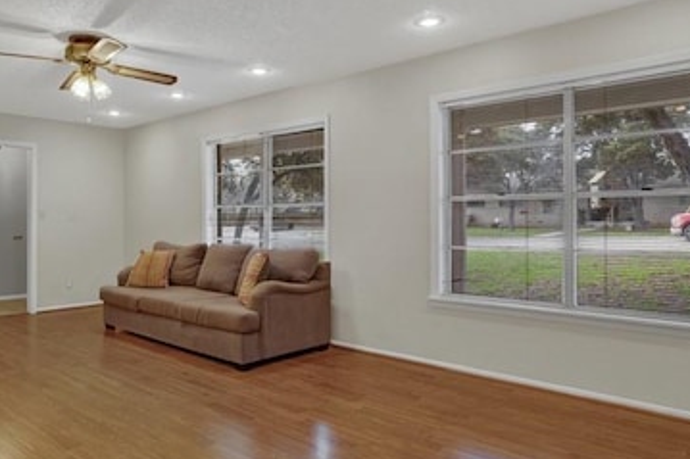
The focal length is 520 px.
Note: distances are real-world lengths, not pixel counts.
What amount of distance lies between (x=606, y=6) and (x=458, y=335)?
8.31 ft

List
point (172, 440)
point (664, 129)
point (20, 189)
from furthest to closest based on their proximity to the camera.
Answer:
1. point (20, 189)
2. point (664, 129)
3. point (172, 440)

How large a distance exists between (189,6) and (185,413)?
102 inches

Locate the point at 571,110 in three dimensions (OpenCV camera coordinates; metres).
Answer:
(1.58, -0.85, 3.83)

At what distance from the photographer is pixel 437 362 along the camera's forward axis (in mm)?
4388

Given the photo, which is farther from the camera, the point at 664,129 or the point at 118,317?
the point at 118,317

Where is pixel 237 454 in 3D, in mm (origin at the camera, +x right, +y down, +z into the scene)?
(-579, 1178, 2737)

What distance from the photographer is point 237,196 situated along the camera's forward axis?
624 centimetres

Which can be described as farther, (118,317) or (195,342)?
(118,317)

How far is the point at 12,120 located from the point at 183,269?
3130 millimetres

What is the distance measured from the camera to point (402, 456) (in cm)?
276

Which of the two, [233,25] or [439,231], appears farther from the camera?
[439,231]

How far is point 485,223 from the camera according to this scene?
4306mm

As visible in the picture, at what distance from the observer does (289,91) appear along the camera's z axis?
5.48 metres

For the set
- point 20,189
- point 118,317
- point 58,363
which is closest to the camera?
point 58,363

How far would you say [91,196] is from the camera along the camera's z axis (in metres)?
7.26

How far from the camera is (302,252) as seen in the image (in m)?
4.91

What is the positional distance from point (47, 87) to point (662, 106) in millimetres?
5310

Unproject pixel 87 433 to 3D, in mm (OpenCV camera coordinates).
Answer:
(-1493, 1169, 2920)

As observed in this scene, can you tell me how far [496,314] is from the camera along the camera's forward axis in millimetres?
4093

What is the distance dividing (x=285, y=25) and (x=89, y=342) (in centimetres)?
364

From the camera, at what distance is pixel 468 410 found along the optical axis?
346 centimetres

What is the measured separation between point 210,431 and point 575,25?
3.58 m
